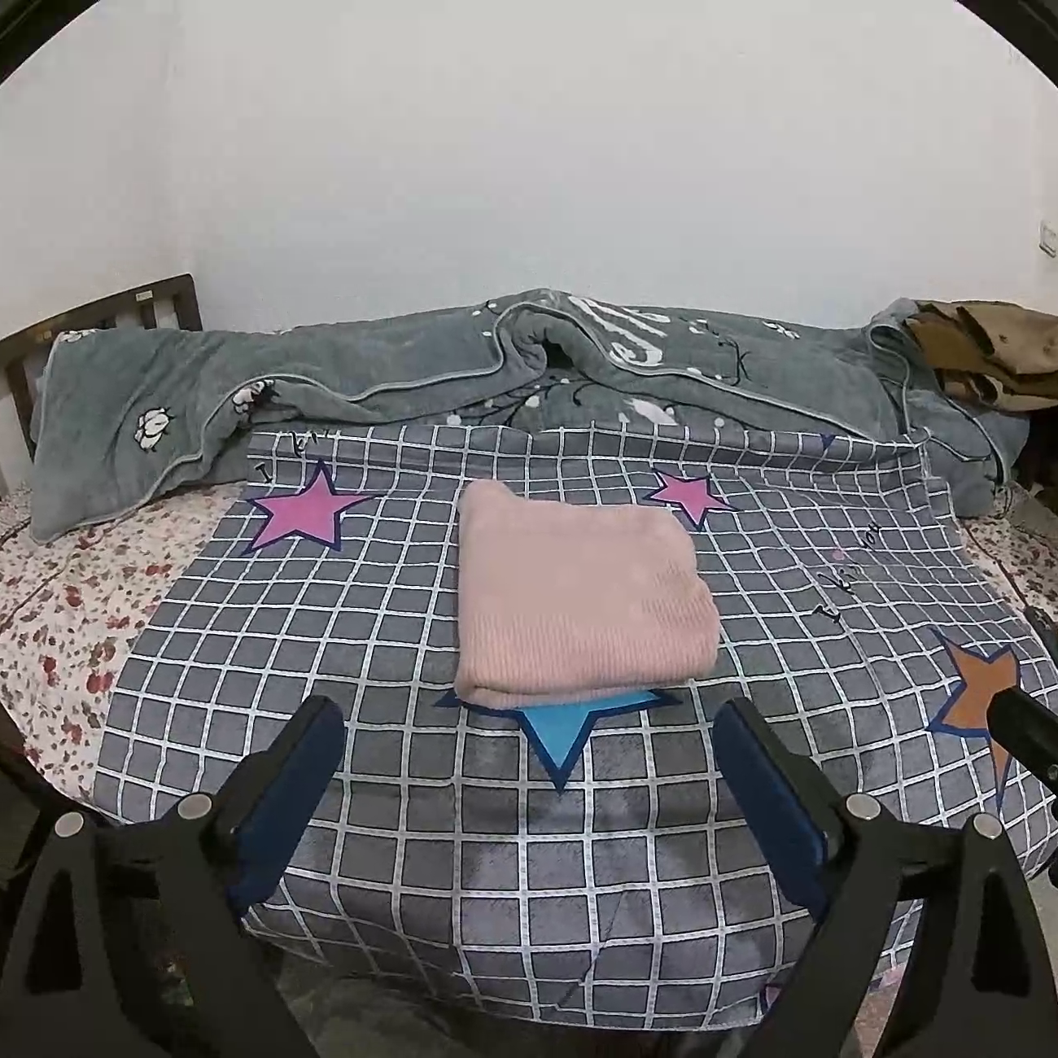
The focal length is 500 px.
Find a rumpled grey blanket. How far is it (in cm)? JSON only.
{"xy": [389, 382], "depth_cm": 64.8}
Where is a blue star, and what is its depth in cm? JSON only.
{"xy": [561, 725], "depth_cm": 33.9}
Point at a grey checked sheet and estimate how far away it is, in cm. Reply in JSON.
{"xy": [618, 855], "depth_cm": 28.1}
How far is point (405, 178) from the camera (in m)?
0.79
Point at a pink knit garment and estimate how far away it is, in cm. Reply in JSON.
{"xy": [581, 606], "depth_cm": 36.0}
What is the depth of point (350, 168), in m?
0.76
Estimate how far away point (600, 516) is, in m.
0.49
